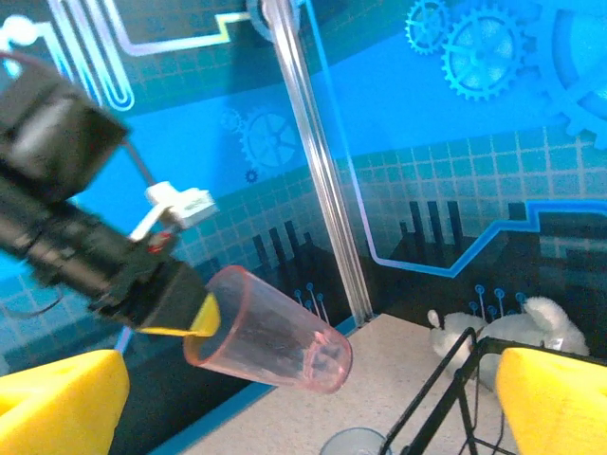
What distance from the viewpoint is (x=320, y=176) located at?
87.4 centimetres

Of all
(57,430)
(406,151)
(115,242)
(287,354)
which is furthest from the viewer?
(406,151)

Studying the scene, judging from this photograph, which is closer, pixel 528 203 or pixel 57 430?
pixel 57 430

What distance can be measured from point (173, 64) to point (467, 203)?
591mm

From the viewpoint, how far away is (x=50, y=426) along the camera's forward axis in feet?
0.22

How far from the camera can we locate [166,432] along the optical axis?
28.69 inches

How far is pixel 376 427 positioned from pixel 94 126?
589 millimetres

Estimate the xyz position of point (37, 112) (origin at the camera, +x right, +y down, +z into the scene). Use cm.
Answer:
(-17.4, -7.7, 23.8)

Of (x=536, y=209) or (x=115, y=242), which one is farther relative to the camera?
(x=536, y=209)

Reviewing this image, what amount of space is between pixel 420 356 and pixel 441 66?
53.3cm

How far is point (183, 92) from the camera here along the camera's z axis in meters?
0.71

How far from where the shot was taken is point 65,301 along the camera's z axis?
2.032 feet

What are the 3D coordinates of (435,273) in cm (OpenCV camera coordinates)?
(26.4, 8.5, 74.9)

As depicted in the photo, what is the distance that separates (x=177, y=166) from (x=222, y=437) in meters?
0.52

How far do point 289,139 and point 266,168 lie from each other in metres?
0.09

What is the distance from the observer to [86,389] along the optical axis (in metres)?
0.08

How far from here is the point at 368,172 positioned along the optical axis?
0.79 metres

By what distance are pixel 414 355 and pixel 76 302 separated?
2.087ft

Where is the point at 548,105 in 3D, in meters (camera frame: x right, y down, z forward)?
(0.321, -0.165, 0.483)

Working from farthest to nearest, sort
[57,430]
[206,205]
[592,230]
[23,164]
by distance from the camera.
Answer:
[592,230], [206,205], [23,164], [57,430]

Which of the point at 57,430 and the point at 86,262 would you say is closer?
the point at 57,430

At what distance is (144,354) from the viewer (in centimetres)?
69.7

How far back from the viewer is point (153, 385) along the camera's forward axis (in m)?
0.71
